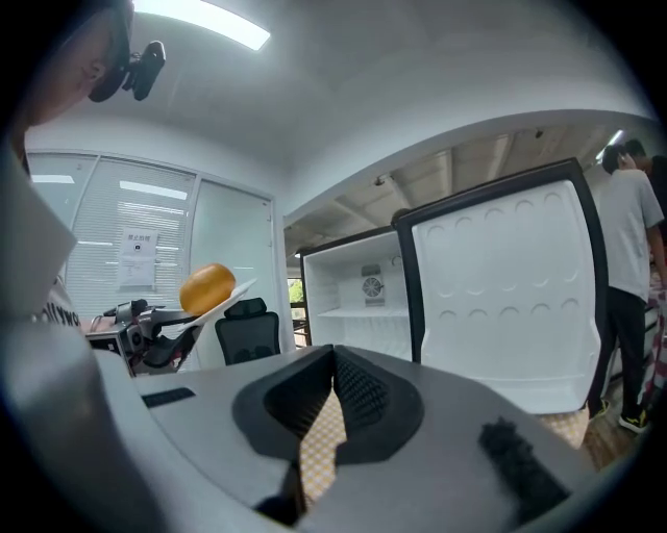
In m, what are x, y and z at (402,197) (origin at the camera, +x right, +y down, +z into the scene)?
(1.689, -1.737, 3.590)

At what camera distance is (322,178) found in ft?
5.352

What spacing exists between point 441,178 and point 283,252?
12.541ft

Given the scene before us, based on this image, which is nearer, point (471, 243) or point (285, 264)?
point (471, 243)

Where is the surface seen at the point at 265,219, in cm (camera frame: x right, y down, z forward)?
(-87.0, -58.8, 181.8)

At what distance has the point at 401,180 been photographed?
126.47 inches

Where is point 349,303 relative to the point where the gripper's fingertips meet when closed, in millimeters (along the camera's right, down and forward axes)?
(73, 120, 612)

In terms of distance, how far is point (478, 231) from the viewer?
231 millimetres

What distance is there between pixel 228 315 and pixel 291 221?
147.0cm

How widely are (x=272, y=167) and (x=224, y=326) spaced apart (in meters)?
2.131

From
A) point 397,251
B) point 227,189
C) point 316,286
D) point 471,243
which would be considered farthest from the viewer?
point 227,189

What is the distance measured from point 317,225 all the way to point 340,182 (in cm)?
306.8

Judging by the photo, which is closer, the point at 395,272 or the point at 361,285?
the point at 395,272

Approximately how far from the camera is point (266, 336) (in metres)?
1.140

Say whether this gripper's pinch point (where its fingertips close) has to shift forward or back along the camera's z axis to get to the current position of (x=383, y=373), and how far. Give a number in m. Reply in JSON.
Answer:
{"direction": "back", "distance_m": 0.040}

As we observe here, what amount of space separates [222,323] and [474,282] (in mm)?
1456

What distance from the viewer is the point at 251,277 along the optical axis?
1550 millimetres

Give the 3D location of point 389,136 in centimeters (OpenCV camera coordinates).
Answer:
(49.2, -118.7, 116.1)

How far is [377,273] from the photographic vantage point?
25.36 inches

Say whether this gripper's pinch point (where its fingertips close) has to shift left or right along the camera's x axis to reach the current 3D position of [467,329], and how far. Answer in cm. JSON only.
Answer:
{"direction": "right", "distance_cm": 26.7}

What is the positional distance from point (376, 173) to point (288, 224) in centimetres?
138.7

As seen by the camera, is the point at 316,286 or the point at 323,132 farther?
the point at 323,132

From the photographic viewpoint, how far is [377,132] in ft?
4.043

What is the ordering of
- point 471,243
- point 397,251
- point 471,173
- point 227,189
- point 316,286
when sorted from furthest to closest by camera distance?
point 471,173 → point 227,189 → point 316,286 → point 397,251 → point 471,243

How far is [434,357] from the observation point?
28.5 cm

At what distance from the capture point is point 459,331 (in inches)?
10.08

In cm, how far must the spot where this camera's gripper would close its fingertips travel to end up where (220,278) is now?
20.4
